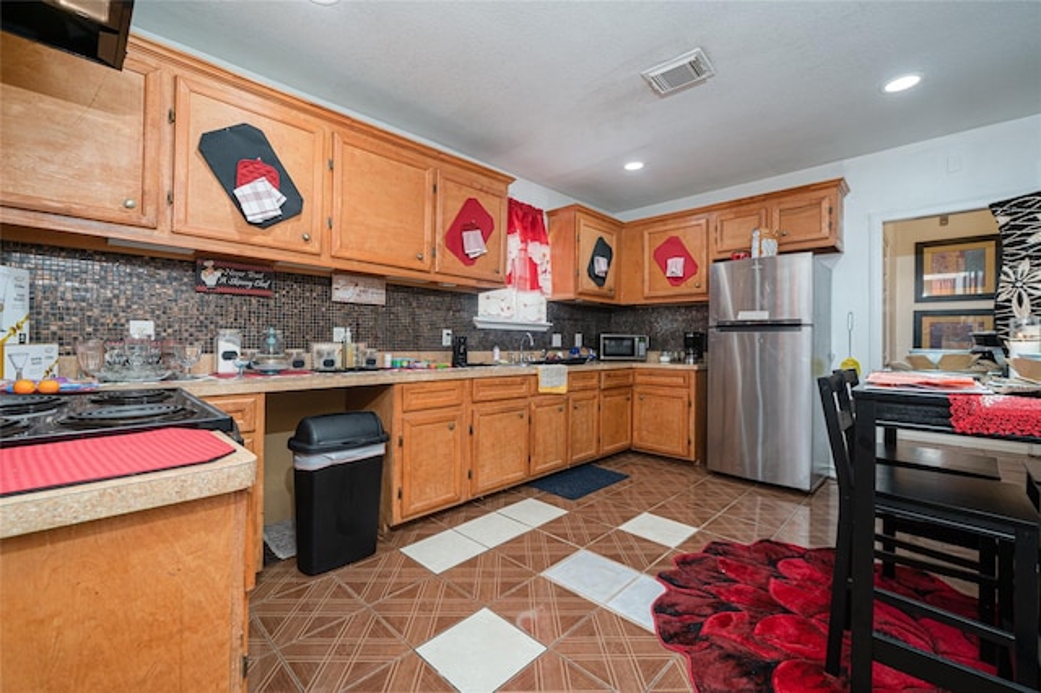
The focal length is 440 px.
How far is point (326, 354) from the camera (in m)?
2.633
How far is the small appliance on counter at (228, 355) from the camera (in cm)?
228.7
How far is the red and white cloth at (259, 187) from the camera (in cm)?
217.2
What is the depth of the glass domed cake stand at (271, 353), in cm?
247.3
